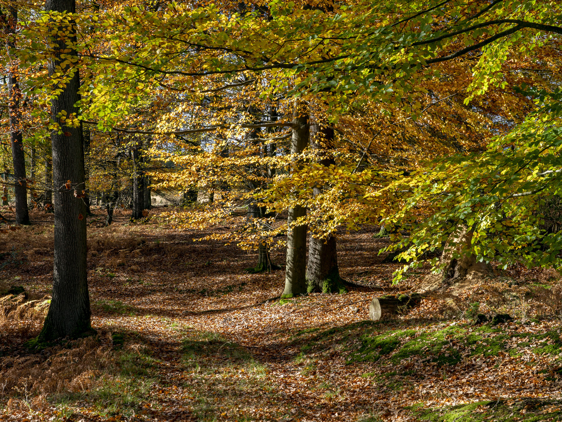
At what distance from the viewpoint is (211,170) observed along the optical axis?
40.1ft

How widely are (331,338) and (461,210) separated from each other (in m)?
5.42

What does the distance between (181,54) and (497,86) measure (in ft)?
15.1

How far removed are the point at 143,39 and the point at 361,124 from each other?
642cm

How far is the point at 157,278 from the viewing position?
16.6 meters

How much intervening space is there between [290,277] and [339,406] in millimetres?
6536

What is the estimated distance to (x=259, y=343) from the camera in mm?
9708

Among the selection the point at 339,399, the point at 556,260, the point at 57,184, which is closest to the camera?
the point at 556,260

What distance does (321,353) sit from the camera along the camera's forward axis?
8.53 m

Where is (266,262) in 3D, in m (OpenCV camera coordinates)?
(-0.59, 2.00, 16.94)

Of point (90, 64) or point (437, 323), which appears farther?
point (437, 323)

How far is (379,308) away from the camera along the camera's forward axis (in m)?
9.60

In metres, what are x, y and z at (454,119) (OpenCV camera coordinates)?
(3.78, -2.01, 9.90)

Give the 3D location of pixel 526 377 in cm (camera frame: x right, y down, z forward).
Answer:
(314, 214, 587)

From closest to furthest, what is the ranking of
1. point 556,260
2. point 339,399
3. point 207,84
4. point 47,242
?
point 556,260 < point 339,399 < point 207,84 < point 47,242

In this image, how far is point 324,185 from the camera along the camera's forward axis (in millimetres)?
9353

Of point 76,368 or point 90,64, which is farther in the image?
point 76,368

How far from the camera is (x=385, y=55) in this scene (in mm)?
4215

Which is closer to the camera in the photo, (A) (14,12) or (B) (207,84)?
(B) (207,84)

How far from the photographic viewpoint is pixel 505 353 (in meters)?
6.58

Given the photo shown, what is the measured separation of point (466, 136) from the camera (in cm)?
1013

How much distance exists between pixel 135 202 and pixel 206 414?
1867 cm

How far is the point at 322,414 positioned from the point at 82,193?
514cm
